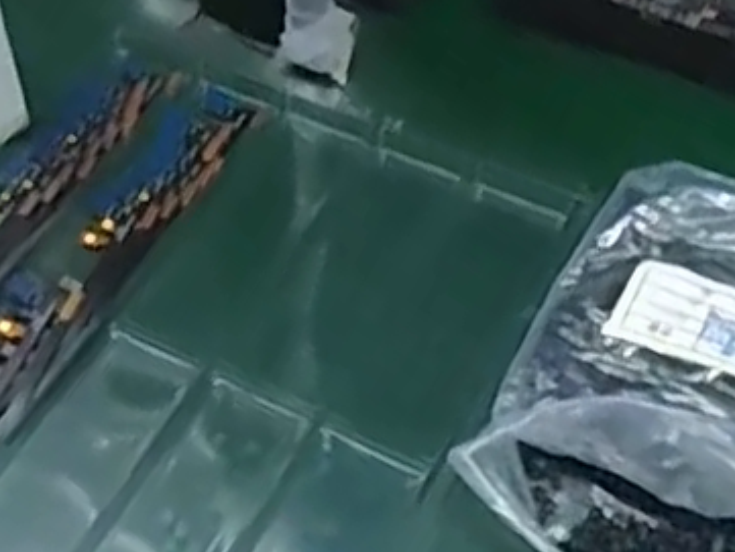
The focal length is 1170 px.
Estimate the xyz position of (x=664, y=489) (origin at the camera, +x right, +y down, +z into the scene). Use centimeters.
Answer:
(8.9, 6.4, 35.9)

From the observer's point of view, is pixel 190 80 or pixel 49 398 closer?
pixel 49 398

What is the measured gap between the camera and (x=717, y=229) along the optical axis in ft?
1.40

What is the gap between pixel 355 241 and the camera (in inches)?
17.54

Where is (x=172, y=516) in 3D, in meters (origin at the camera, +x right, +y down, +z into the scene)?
(-0.061, 0.075, 0.360)

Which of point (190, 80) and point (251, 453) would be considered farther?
point (190, 80)

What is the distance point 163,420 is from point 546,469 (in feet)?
0.40

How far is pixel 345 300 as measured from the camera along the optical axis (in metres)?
0.44

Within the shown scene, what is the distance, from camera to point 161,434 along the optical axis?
1.230ft

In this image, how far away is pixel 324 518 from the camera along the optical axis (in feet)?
1.20

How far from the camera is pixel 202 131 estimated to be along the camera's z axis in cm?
46.7

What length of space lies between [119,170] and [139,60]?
0.209 ft

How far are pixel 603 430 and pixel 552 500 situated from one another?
0.090 feet

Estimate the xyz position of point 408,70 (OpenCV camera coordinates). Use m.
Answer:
(0.018, -0.091, 0.520)

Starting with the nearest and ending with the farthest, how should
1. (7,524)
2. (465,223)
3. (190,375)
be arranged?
(7,524) < (190,375) < (465,223)

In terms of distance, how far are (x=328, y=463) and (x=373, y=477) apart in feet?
0.05

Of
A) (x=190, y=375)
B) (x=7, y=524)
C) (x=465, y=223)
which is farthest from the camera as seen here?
(x=465, y=223)

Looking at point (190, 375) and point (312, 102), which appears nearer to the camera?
point (190, 375)

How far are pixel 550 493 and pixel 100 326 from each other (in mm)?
161

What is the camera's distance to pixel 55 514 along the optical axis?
0.36 metres

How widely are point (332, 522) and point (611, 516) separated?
86mm

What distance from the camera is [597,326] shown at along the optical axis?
405 mm

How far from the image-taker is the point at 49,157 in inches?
17.90
